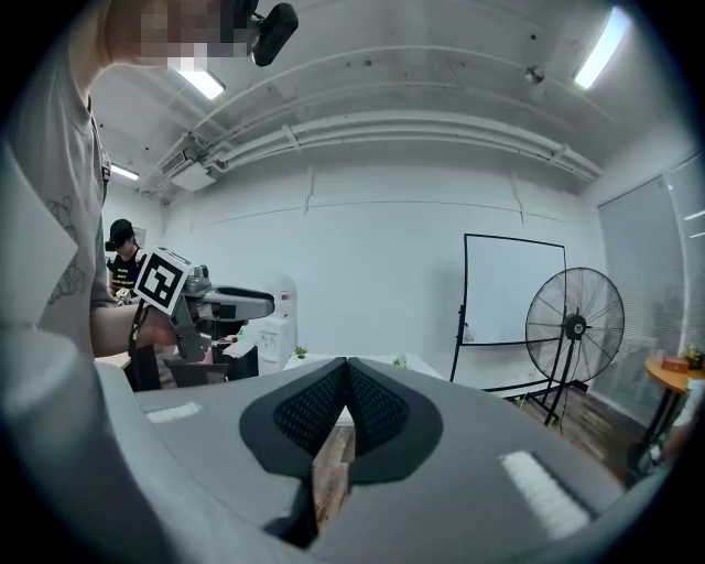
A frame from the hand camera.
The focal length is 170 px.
1. Measure the table at pixel [424, 365] to the point at [210, 337], straight line. Answer in cm.
Estimated: 111 cm.
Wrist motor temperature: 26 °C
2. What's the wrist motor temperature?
The wrist motor temperature is 26 °C.
3. So how far away from us is the point at [380, 258] in this picture? Answer in cm.
That's 158 cm.
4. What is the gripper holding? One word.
Nothing
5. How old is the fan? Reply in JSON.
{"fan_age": null, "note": "can't tell from the photo"}
6. I'm trying to figure out if the point at [210, 337] or the table at pixel [424, 365] is closer to the camera. Which?
Should be the point at [210, 337].
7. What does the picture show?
A fisheye view of a white-walled room with a gripper's dark jaws in front, a person holding another gripper device on the left, and a whiteboard and large fan on the right.
8. Tell me the distance from the viewpoint to the point at [205, 308]. Answer in cm.
Maybe 18 cm.
